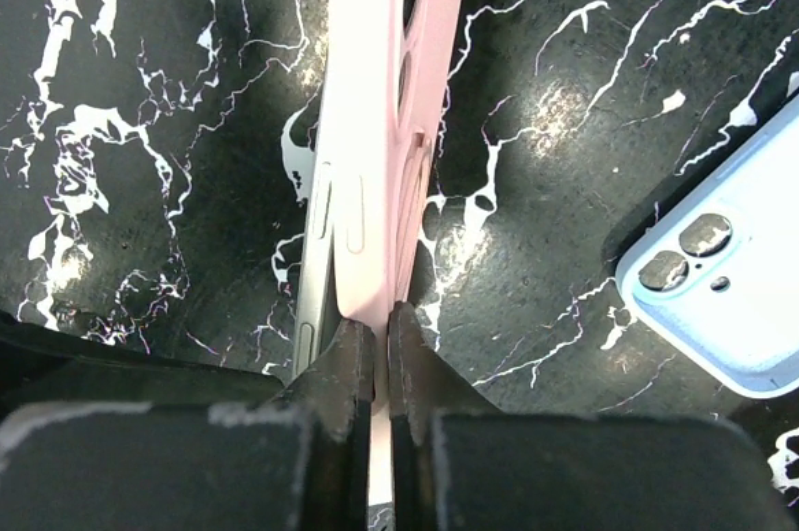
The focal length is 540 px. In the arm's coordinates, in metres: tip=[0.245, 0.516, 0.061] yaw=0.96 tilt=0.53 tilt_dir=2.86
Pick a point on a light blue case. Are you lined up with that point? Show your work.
Light blue case: pixel (742, 314)
Spot straight below the gripper: (408, 245)
Error right in the image ≈ 0.116 m
Error up in the image ≈ -0.020 m
Image right, in the arm's axes = (cos(yaw), sin(yaw)) = (cos(0.96), sin(0.96)) = (0.574, 0.819)
Image up, in the arm's axes = (-sin(yaw), cos(yaw)) = (-0.819, 0.574)
Move = error right · image right + error up · image up = 0.116 · (0.574, 0.819) + (-0.020) · (-0.819, 0.574) = (0.083, 0.084) m
Target = tip + move = (0.245, 0.516) + (0.083, 0.084) = (0.328, 0.600) m
Distance to move = √(0.083² + 0.084²) = 0.118 m
Lined up (within 0.02 m)? 0.118 ≥ 0.02, so no
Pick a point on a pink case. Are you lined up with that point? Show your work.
Pink case: pixel (385, 134)
Spot straight below the gripper: (408, 245)
Error right in the image ≈ 0.006 m (as if seen from straight overhead; perspective puts the point's pixel left of the landing spot)
Error up in the image ≈ 0.052 m
Image right, in the arm's axes = (cos(yaw), sin(yaw)) = (cos(0.96), sin(0.96)) = (0.574, 0.819)
Image up, in the arm's axes = (-sin(yaw), cos(yaw)) = (-0.819, 0.574)
Move = error right · image right + error up · image up = 0.006 · (0.574, 0.819) + 0.052 · (-0.819, 0.574) = (-0.039, 0.035) m
Target = tip + move = (0.245, 0.516) + (-0.039, 0.035) = (0.206, 0.551) m
Distance to move = √((-0.039)² + 0.035²) = 0.052 m
Lined up (within 0.02 m)? 0.052 ≥ 0.02, so no
